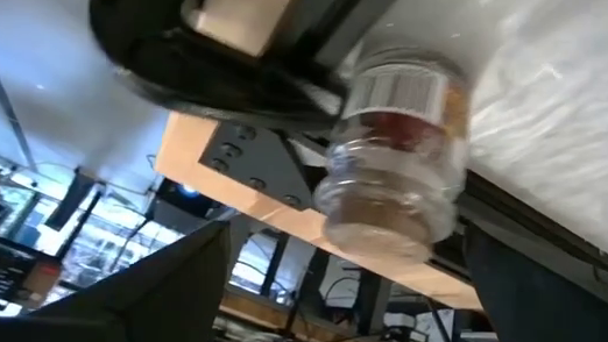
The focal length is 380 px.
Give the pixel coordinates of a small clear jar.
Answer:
(395, 149)

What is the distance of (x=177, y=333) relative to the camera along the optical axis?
0.248ft

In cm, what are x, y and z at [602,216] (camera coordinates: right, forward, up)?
(13.6, 16.6, -2.1)

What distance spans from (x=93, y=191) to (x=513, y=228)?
11.106ft

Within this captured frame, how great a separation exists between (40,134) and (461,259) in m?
2.891

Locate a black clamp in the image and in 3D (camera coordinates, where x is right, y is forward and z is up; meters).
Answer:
(189, 43), at (-0.033, 0.110, 0.037)

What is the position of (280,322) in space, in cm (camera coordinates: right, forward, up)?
(-7.9, 126.6, -51.0)

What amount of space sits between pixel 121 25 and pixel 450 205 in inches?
4.10

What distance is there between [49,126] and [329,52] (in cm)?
274.8

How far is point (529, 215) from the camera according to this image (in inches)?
6.87

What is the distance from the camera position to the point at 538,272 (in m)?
0.074

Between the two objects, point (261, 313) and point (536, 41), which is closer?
point (536, 41)

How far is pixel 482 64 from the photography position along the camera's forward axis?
0.390 ft

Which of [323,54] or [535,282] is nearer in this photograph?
[535,282]

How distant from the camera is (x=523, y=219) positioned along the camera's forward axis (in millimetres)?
173

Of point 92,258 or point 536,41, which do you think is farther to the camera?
point 92,258

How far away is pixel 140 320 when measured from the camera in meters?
0.063

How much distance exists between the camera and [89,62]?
1663mm

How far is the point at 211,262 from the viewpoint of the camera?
0.091 m
